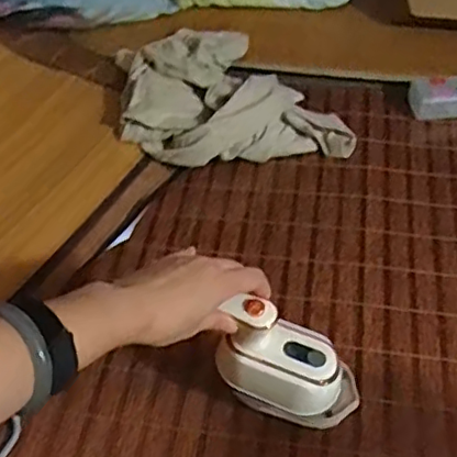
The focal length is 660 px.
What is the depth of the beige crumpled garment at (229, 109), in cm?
96.9
